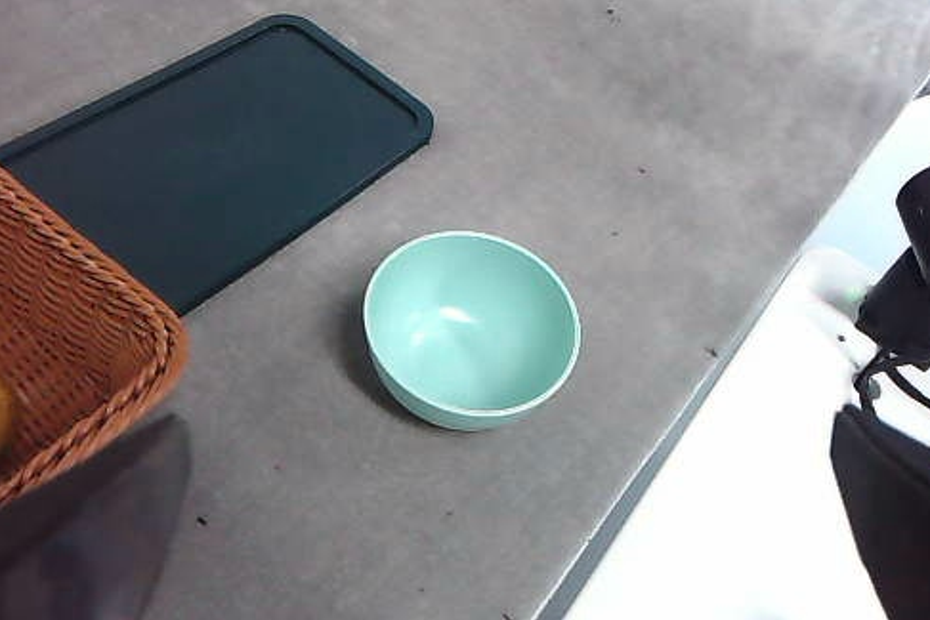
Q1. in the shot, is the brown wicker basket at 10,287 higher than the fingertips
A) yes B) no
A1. A

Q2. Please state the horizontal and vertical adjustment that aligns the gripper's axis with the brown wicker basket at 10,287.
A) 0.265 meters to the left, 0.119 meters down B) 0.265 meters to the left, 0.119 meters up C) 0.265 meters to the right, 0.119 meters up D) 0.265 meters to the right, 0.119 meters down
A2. A

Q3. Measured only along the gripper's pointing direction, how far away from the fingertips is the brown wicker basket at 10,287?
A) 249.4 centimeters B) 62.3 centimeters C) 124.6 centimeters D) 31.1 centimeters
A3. D

